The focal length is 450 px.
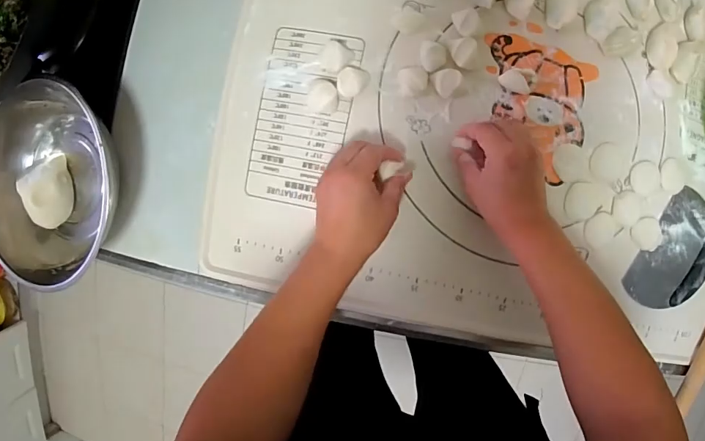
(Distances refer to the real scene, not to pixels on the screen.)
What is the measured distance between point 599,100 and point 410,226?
26.3cm

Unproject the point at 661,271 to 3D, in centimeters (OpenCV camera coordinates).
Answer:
(38.3, 6.1, 46.2)

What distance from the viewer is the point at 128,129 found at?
511 mm

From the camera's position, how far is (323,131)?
0.48 meters

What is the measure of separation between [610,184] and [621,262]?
3.81 inches

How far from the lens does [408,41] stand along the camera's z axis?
0.46 m

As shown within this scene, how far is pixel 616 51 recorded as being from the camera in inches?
16.69

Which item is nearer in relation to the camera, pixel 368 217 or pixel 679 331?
pixel 368 217

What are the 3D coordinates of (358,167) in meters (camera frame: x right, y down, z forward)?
(0.005, -0.048, 0.404)

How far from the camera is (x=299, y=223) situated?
50.3 centimetres

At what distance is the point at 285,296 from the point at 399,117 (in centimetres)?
22.2

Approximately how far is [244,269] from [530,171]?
0.33 meters

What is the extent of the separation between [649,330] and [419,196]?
0.36m

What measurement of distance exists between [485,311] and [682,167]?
0.31 m

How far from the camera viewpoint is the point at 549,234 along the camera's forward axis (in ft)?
1.23

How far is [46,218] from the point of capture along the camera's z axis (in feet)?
1.62

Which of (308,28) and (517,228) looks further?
(308,28)

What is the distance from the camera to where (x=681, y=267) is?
0.46 meters

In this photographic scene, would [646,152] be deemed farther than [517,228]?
Yes

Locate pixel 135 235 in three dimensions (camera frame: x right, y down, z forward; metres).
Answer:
(-0.279, 0.018, 0.529)

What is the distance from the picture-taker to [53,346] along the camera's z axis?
1521 mm
